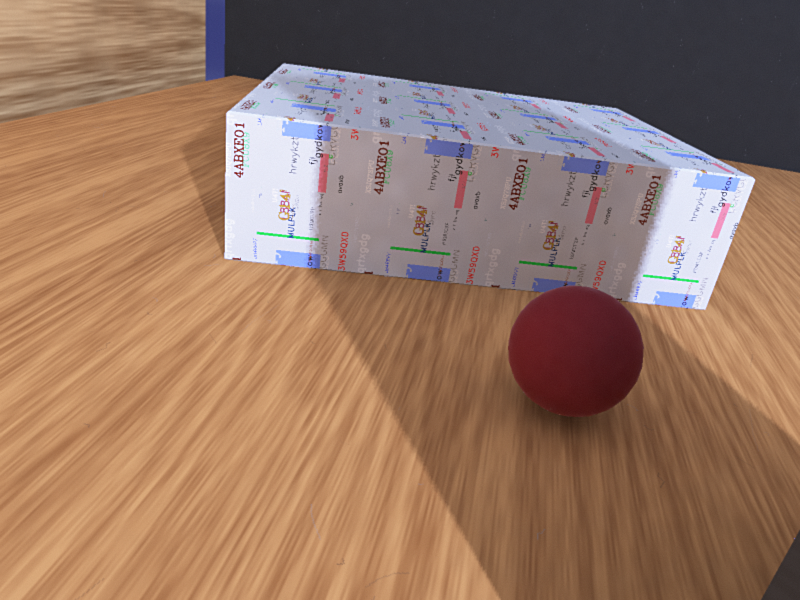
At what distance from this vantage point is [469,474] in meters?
0.167

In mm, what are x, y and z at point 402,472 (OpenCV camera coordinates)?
(1, 45, 165)

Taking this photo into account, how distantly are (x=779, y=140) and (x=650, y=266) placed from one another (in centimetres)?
46.5

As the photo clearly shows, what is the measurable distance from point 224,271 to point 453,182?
100mm

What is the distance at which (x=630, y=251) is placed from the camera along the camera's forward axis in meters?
0.273

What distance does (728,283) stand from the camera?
32.4 cm

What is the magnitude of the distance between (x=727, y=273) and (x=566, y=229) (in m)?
0.126

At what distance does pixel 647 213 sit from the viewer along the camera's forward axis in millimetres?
265

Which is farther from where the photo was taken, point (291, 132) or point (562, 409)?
point (291, 132)

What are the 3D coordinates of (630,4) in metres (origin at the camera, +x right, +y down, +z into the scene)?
(0.221, -0.283, 0.609)

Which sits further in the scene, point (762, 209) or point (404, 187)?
point (762, 209)

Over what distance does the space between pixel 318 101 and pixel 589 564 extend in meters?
0.220

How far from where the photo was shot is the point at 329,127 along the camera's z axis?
0.245 m

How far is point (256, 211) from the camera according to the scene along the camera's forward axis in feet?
0.849

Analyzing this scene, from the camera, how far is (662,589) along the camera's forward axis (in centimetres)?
14.2

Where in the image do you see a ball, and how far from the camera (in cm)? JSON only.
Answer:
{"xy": [575, 351], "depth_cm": 17.5}

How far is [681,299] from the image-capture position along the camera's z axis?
284 mm

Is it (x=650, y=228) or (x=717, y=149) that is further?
(x=717, y=149)
